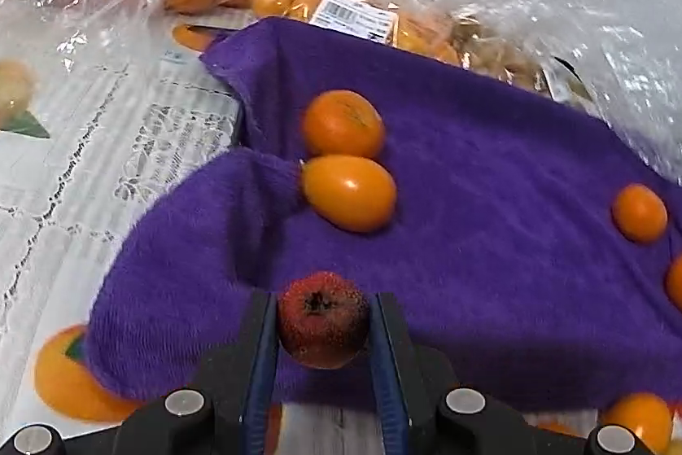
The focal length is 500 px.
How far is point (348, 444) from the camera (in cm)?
15.4
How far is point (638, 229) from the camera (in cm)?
27.9
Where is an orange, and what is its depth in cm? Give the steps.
Position in the image: (340, 123)
Edges: (302, 120), (383, 125)
Size in pixels = √((383 - 302)² + (125 - 120)²) = 81 px
True size ≈ 4.0 cm
Depth = focal length × true size / size in pixels = 500 × 4.0 / 81 = 24.7 cm
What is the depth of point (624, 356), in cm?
16.8
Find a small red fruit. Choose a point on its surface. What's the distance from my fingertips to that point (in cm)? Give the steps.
Where the fingertips would meet: at (320, 308), depth ≈ 13.1 cm
Small red fruit: at (322, 310), depth ≈ 11.4 cm
Forward = object depth - fingertip depth = 11.4 - 13.1 = -1.7 cm
Right of the fingertips ≈ 0.0 cm
Down from the fingertips ≈ -0.4 cm
Total distance = √(forward² + right² + down²) = √((-1.7)² + 0.0² + (-0.4)²) = 1.7 cm
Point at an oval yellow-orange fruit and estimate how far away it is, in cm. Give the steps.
Position in the image: (354, 192)
Edges: (303, 194), (395, 194)
Size in pixels = 395 - 303 = 92 px
True size ≈ 4.0 cm
Depth = focal length × true size / size in pixels = 500 × 4.0 / 92 = 21.7 cm
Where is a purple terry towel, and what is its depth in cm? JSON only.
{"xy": [508, 266], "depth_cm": 23.7}
